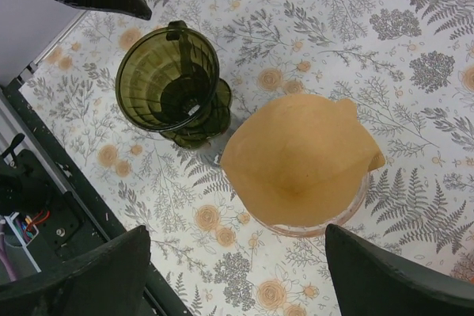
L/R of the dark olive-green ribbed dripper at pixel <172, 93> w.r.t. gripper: left
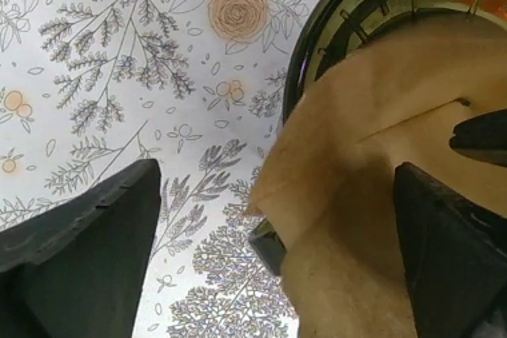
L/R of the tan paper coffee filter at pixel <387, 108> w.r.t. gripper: right
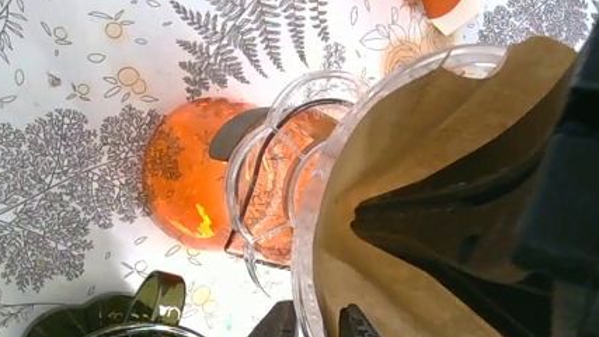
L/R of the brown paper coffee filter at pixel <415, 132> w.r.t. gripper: right
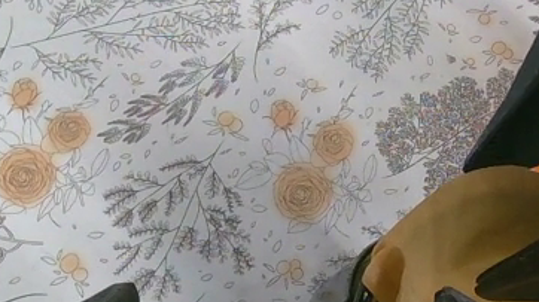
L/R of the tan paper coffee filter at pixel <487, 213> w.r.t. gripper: right
